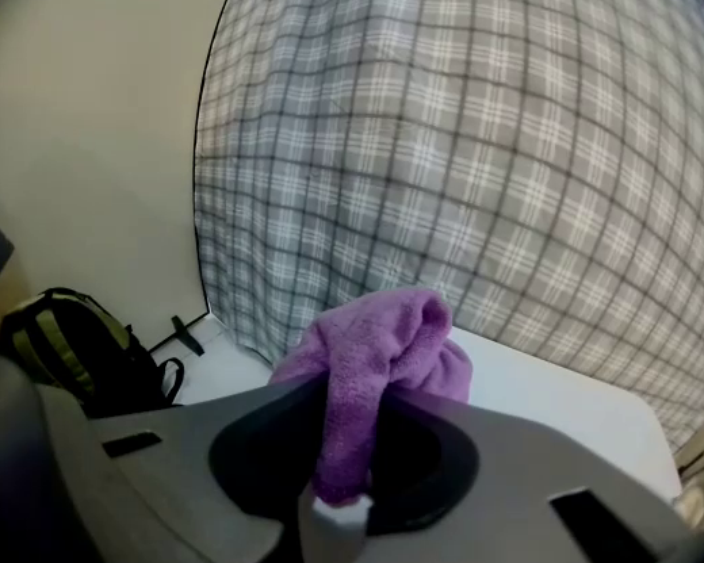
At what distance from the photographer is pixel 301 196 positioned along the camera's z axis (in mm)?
338

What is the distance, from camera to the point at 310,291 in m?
0.411

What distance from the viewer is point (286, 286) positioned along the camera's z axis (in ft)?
1.381

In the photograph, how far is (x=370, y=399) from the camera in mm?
78

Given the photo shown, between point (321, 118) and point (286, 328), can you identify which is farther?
point (286, 328)

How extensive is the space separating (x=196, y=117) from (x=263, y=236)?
48.8 centimetres

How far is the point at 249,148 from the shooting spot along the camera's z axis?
0.361 m

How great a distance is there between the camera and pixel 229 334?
701mm

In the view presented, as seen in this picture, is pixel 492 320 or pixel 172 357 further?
pixel 172 357

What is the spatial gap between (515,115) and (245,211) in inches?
20.12

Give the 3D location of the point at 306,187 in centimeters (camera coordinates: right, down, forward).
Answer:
(-7.8, -16.1, 32.7)

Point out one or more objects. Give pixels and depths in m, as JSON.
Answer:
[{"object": "checked curtain", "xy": [504, 138], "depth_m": 0.181}, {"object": "purple cloth", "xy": [377, 353], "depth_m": 0.088}]

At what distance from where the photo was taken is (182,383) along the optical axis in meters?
0.513

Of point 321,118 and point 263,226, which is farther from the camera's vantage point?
point 263,226

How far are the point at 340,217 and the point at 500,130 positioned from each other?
0.252 meters

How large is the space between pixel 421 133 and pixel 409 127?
0.058 feet

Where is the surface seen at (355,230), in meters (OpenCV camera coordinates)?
(0.005, -0.078, 0.309)

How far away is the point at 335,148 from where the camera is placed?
278mm
